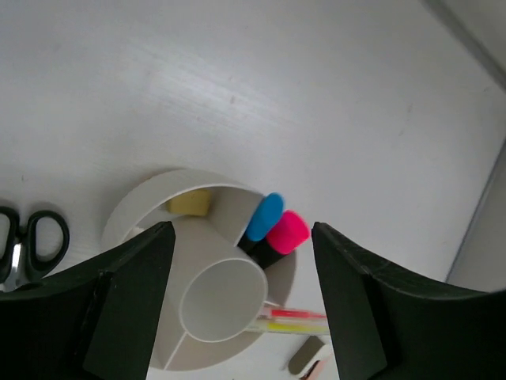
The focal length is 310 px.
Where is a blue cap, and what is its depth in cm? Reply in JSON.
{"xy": [267, 214], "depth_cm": 21.1}
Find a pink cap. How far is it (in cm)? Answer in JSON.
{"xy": [290, 233], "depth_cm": 22.4}
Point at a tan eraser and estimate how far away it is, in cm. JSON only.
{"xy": [194, 202], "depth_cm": 25.9}
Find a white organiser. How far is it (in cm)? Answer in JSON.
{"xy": [178, 351], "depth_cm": 24.2}
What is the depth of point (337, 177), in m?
0.377
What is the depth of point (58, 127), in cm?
23.5
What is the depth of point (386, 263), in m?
0.094
